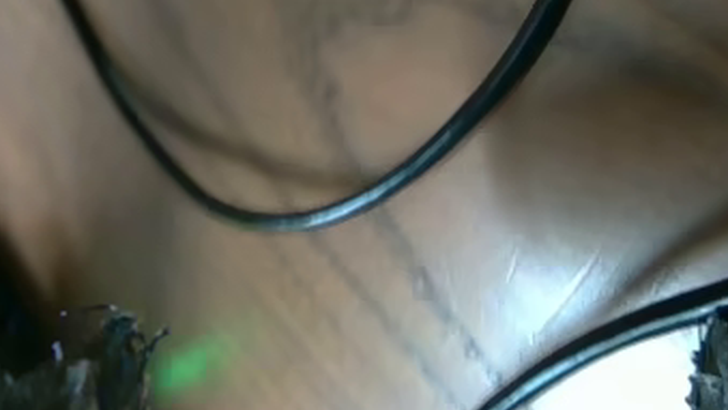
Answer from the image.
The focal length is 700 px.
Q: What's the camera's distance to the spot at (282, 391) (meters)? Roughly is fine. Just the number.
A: 0.19
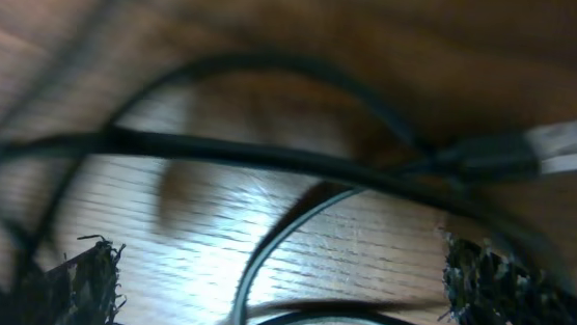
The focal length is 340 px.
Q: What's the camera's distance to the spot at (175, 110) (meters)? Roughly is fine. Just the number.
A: 0.10
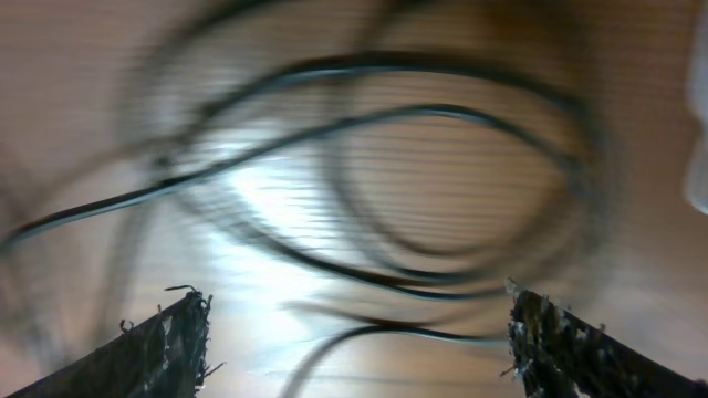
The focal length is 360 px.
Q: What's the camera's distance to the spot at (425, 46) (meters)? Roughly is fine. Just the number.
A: 0.14
